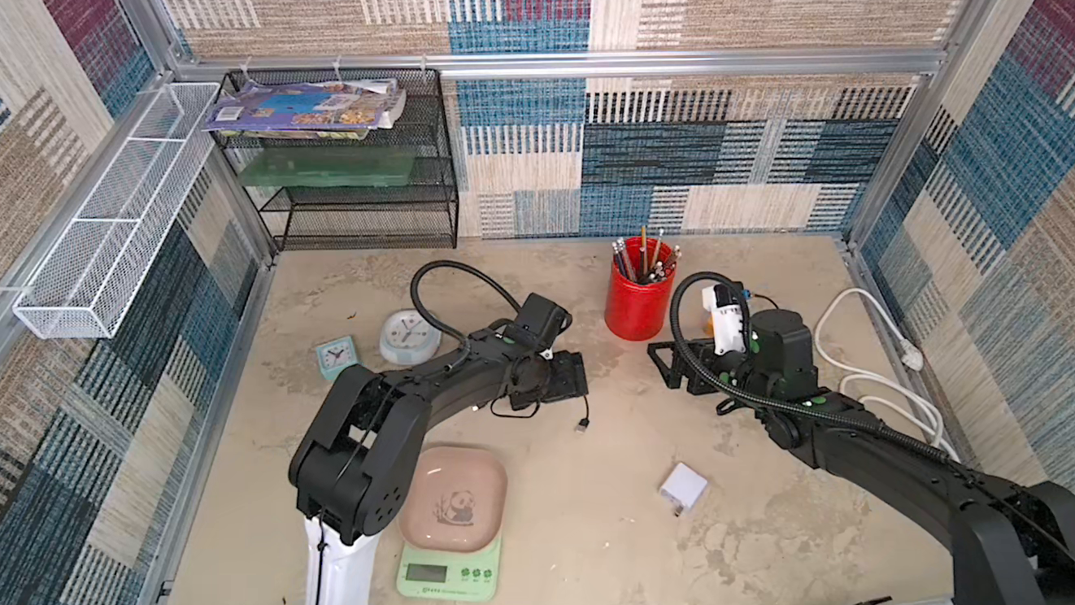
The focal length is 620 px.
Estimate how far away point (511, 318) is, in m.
0.804
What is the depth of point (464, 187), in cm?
116.6
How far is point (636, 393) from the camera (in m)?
1.017
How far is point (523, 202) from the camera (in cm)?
120.1
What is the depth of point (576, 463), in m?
0.955
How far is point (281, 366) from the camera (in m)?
1.053
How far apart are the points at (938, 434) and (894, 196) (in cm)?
45.1
